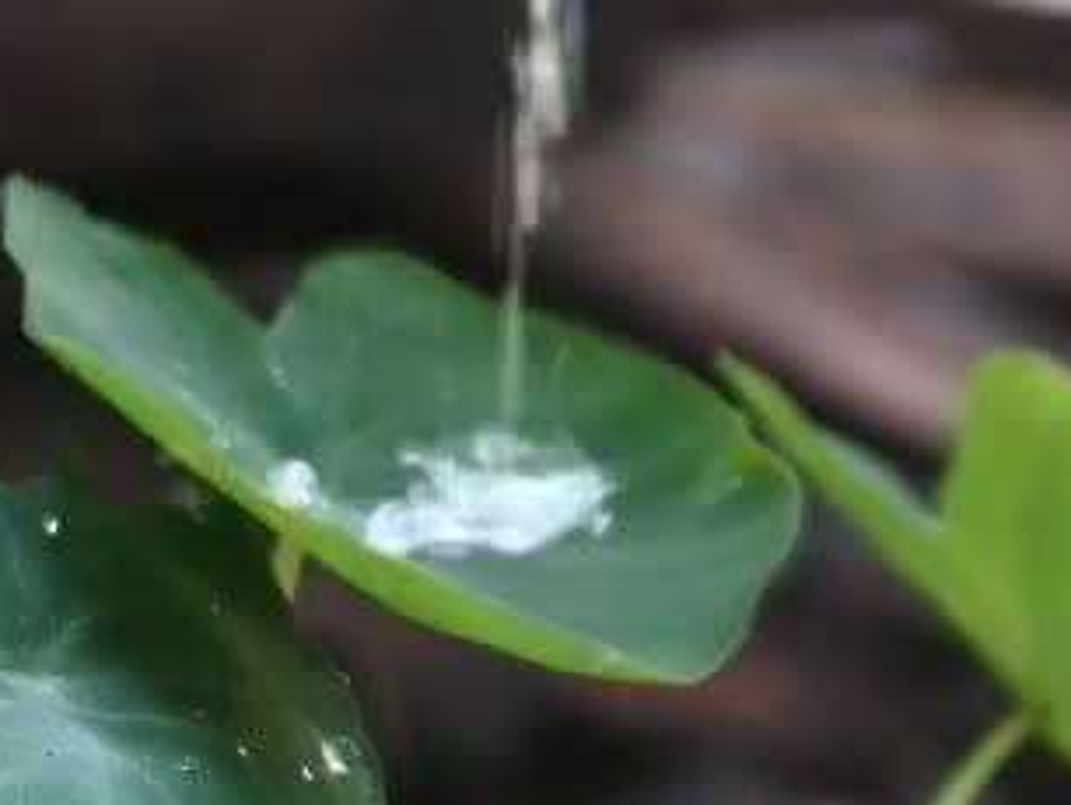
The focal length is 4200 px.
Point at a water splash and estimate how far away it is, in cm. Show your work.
Pixel: (491, 498)
Endpoints: (369, 516), (610, 484)
Span in the image = sqrt((610 - 369)^2 + (516 - 484)^2) = 243 px
Actual span: about 4.8 cm
Depth = focal length * actual span / span in the image = 4200 * 4.8 / 243 = 83.0 cm
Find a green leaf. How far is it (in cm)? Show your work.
Pixel: (432, 446)
Endpoints: (12, 257), (761, 586)
Span in the image = sqrt((761 - 12)^2 + (586 - 257)^2) = 818 px
Actual span: about 16.1 cm
Depth = focal length * actual span / span in the image = 4200 * 16.1 / 818 = 82.7 cm
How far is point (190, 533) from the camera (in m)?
0.80
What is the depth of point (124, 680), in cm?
76.4
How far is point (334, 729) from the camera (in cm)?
76.1
